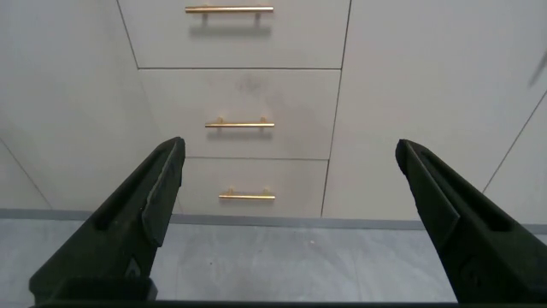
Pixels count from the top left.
Prompt: How far is point x=271, y=190 from me, looking through this camera, in cm?
Response: approx. 77.6 cm

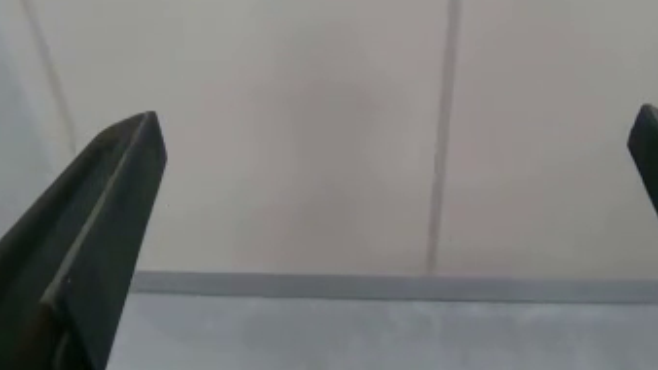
Prompt: How far is point x=544, y=94 from me, looking through this camera, in cm?
Response: approx. 61.8 cm

